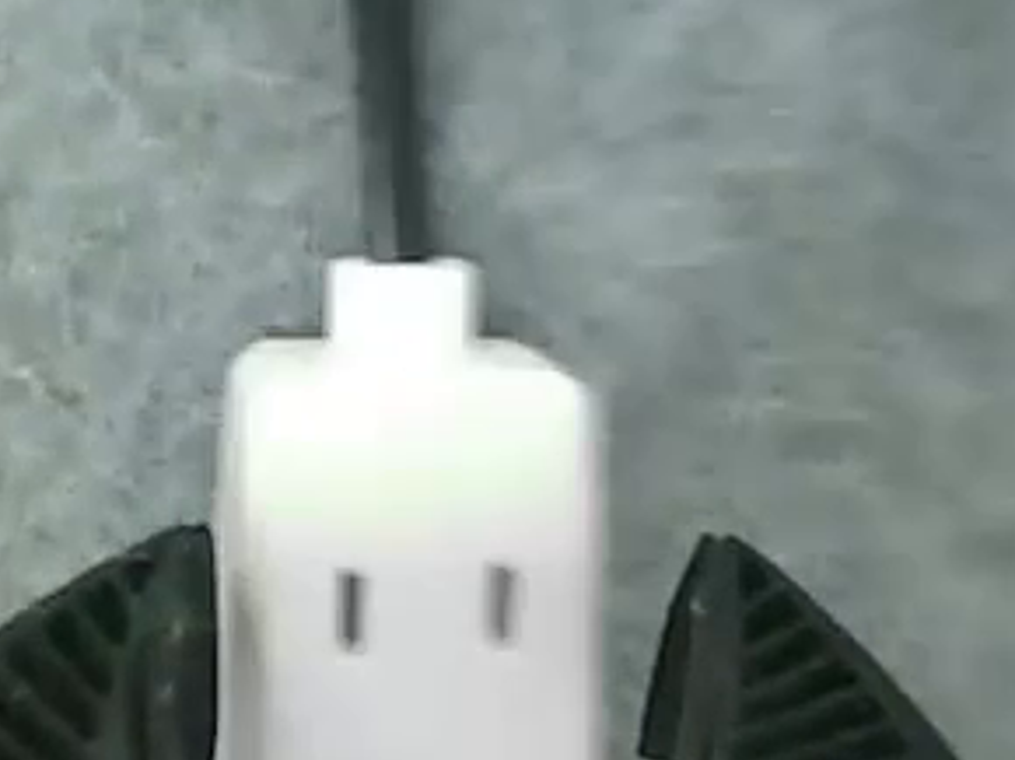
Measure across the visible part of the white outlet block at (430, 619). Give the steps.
Actual span ~ 3.0 cm
Edges: (218, 619), (600, 619)
Span in the image = 600 - 218 = 382 px
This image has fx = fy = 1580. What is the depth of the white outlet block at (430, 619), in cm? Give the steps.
Depth = focal length * actual span / span in the image = 1580 * 3.0 / 382 = 12.4 cm
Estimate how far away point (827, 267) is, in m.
0.15
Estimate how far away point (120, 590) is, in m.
0.12
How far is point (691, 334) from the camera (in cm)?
14.5
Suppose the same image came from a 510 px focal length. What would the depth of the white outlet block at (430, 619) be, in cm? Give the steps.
Depth = focal length * actual span / span in the image = 510 * 3.0 / 382 = 4.0 cm
